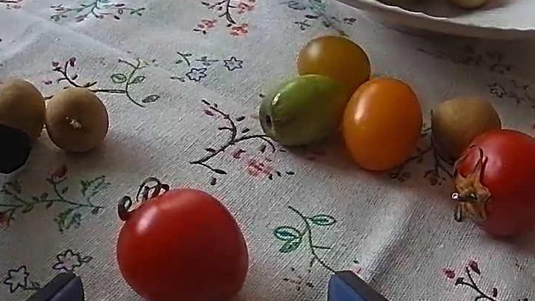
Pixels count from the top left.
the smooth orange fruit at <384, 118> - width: 29 millimeters.
